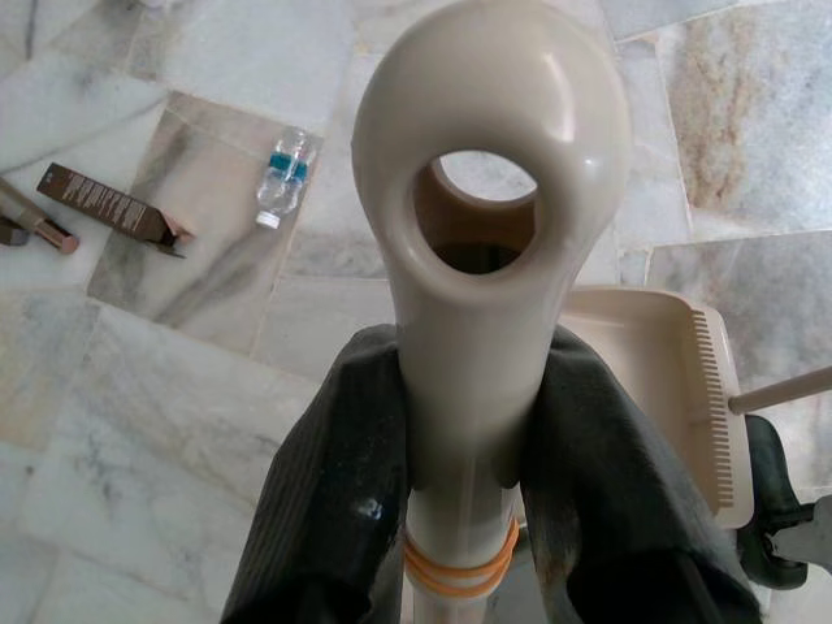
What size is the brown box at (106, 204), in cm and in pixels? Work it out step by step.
Actual size ≈ 19.8 cm
Edges: (44, 174), (183, 242)
Size in pixels = √((183 − 44)² + (242 − 174)²) = 155 px
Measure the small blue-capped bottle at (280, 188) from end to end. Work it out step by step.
Actual size ≈ 13.2 cm
Edges: (267, 226), (301, 130)
Size in pixels = √((301 − 267)² + (226 − 130)²) = 102 px
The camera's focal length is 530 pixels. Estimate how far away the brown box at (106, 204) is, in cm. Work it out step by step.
Distance = focal length × actual size ÷ size in pixels = 530 × 19.8 ÷ 155 = 67.7 cm
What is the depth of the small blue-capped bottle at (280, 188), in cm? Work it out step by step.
Distance = focal length × actual size ÷ size in pixels = 530 × 13.2 ÷ 102 = 68.6 cm
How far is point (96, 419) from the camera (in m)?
0.70
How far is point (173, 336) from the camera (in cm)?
70.4
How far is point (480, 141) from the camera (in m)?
0.07
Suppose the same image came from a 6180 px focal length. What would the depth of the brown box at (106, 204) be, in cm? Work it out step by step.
Distance = focal length × actual size ÷ size in pixels = 6180 × 19.8 ÷ 155 = 789.4 cm
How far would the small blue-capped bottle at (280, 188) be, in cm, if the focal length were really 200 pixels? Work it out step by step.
Distance = focal length × actual size ÷ size in pixels = 200 × 13.2 ÷ 102 = 25.9 cm
